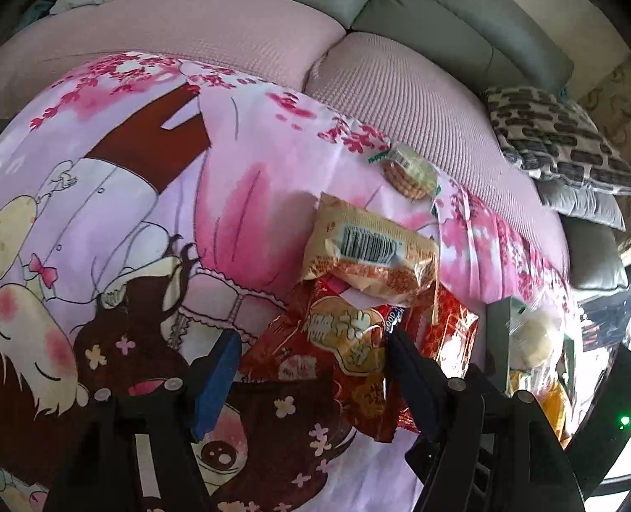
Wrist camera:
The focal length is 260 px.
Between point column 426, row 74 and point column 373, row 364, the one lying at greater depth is point column 426, row 74.
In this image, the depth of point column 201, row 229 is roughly 5 inches.
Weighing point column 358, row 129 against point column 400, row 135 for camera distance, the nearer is point column 358, row 129.
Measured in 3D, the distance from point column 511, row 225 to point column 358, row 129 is 11 inches.
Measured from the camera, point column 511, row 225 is 12 inches away.
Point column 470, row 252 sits 9 inches from the camera.
